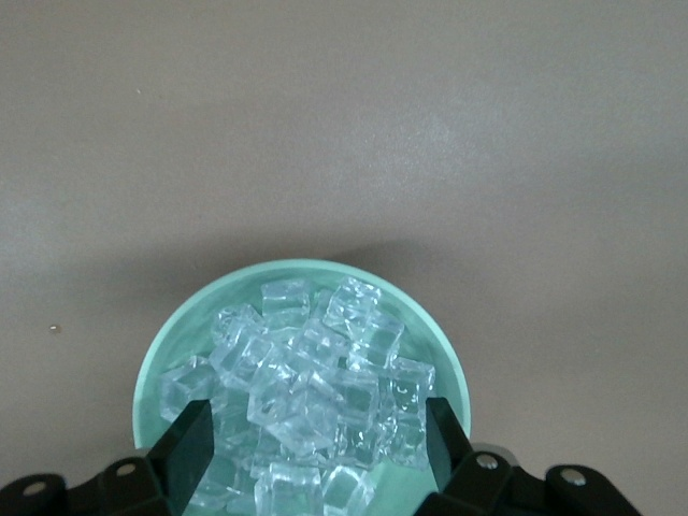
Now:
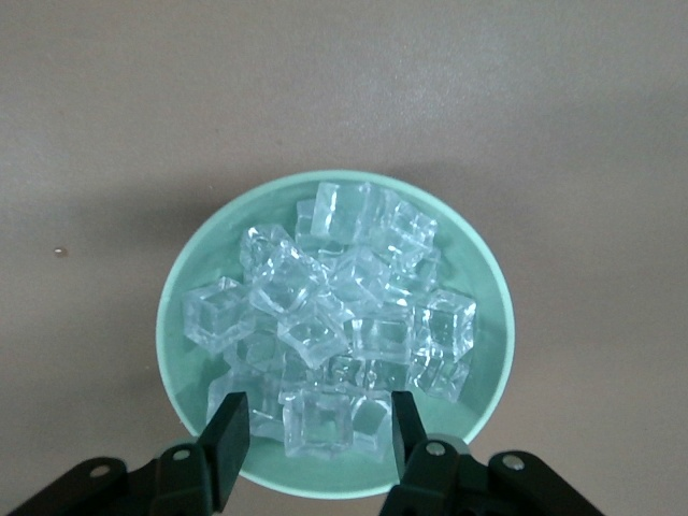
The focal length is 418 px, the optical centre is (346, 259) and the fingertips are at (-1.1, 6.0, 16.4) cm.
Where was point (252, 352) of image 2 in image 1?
[225, 425]
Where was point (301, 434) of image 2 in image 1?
[272, 509]
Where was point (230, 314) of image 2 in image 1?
[203, 391]
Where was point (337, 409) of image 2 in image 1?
[307, 482]
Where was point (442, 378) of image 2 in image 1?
[410, 446]
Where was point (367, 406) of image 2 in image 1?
[339, 478]
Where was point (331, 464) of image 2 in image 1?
out of view
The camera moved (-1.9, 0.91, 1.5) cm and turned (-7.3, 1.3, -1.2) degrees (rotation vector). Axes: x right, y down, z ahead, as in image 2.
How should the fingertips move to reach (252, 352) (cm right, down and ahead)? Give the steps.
In image 1: (225, 425)
Lens distortion: small
Without the rotation = (225, 425) rotated by (7.3, -1.3, 1.2) degrees = (217, 364)
Shift in x = 217 − 252 = -35 px
Pixels from centre = 217 − 346 = -129 px
Depth = (focal length × move right − pixels from centre × move ahead) / shift = (418 × (-1.9) − (-129) × 1.5) / (-35) = (-794.2 − (-193.5)) / (-35) = -600.7 / (-35) = 17.2 cm
Right of the camera = (x − centre x) × depth / focal length = (252 − 346) × 17.2 / 418 = -3.9 cm
Down from the camera = (y − centre y) × depth / focal length = (352 − 259) × 17.2 / 418 = 3.8 cm
Offset = (right, down, depth) − fingertips = (-3.9, 3.8, 17.2) − (-1.1, 6.0, 16.4) = (-2.8, -2.2, 0.8) cm
Is that point where the fingertips would close? no
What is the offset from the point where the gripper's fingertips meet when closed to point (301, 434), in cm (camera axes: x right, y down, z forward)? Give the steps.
In image 1: (272, 509)
Lens distortion: small
Without the rotation = (272, 509) rotated by (7.3, -1.3, 1.2) degrees = (263, 441)
Shift in x = 263 − 301 = -38 px
Pixels from centre = 263 − 346 = -83 px
Depth = (focal length × move right − pixels from centre × move ahead) / shift = (418 × (-1.9) − (-83) × 1.5) / (-38) = (-794.2 − (-124.5)) / (-38) = -669.7 / (-38) = 17.6 cm
Right of the camera = (x − centre x) × depth / focal length = (301 − 346) × 17.6 / 418 = -1.9 cm
Down from the camera = (y − centre y) × depth / focal length = (434 − 259) × 17.6 / 418 = 7.4 cm
Offset = (right, down, depth) − fingertips = (-1.9, 7.4, 17.6) − (-1.1, 6.0, 16.4) = (-0.8, 1.4, 1.2) cm
Is that point where the fingertips would close? maybe
